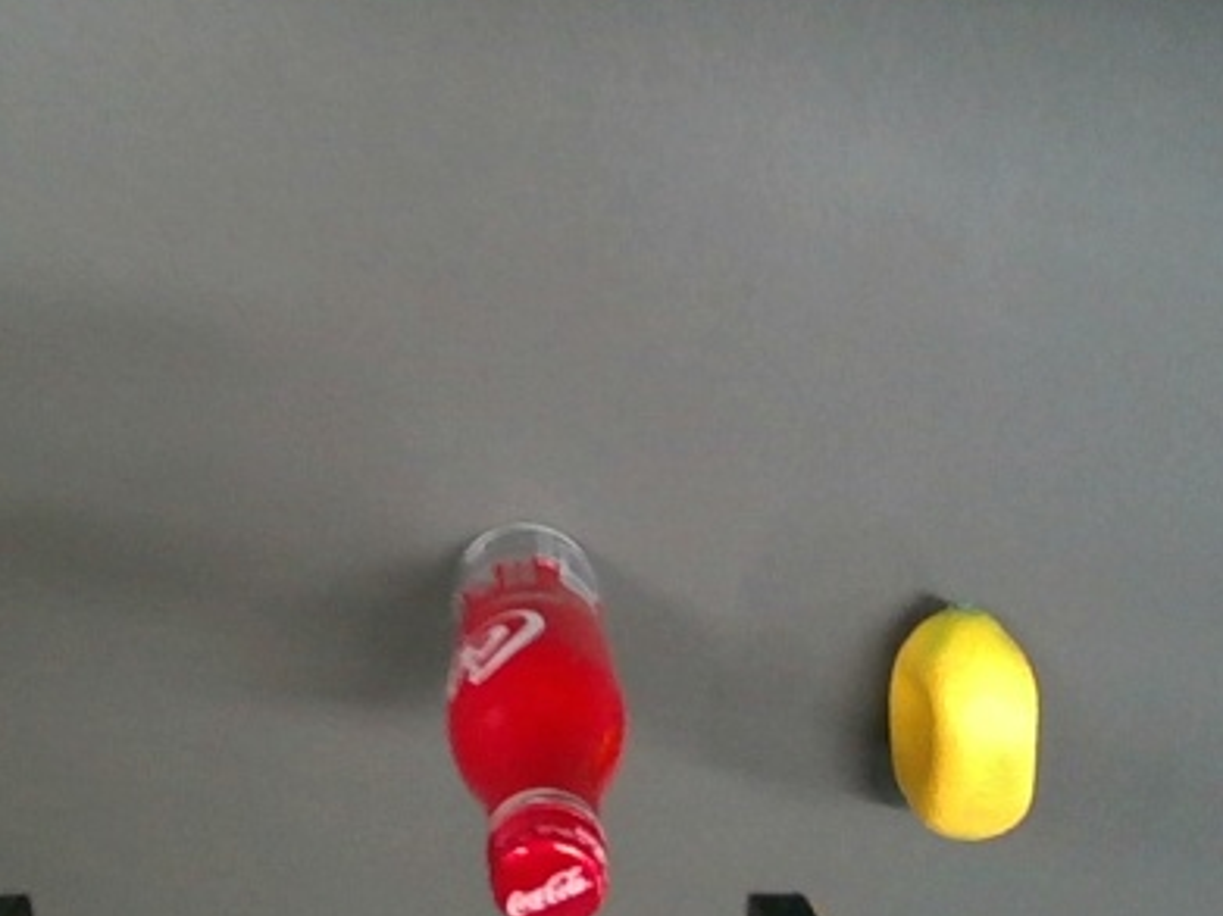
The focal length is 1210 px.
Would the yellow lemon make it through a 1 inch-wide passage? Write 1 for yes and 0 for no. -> 0
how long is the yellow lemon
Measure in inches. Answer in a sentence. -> The longest side of the yellow lemon is approximately 3 inches.
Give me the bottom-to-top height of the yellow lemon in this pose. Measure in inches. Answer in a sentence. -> In this pose, the height of the yellow lemon is 2 inches.
